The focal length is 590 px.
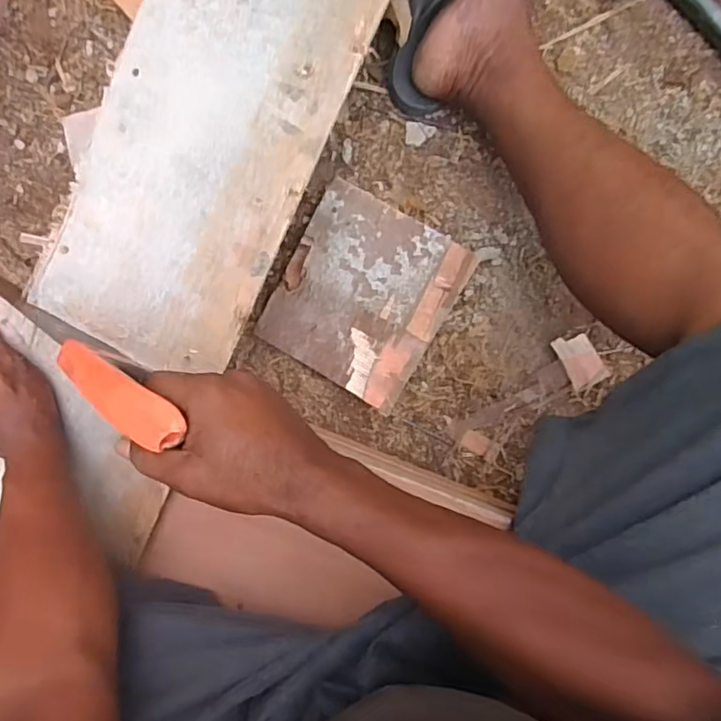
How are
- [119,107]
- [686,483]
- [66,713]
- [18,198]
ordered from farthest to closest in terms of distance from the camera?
[18,198] > [119,107] > [686,483] > [66,713]

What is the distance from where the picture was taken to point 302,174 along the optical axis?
49.8 cm

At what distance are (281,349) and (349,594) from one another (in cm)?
28.2

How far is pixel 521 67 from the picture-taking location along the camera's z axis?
0.596 meters

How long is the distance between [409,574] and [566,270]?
1.176ft

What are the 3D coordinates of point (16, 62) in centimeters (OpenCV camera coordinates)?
(-39.2, -33.7, 66.7)

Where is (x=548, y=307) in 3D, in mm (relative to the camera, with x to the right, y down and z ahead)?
(212, -58, 700)

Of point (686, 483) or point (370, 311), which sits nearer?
point (686, 483)

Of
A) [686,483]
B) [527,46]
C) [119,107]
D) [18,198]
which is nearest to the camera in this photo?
[686,483]

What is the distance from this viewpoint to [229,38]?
19.48 inches

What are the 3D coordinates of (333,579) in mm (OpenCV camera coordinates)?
(-25, 194, 511)

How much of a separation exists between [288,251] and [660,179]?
1.206 feet

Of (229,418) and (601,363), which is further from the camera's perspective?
(601,363)

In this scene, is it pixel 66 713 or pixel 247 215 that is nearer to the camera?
pixel 66 713

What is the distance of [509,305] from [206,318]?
1.186 ft

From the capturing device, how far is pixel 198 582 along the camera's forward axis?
0.529 meters

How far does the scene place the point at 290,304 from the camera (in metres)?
0.661

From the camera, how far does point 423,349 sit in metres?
0.668

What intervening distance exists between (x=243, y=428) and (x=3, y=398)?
25.0cm

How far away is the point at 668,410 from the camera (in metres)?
0.442

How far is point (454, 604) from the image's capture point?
30.5cm

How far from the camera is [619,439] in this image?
47.3 centimetres

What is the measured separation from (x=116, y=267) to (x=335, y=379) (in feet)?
0.884
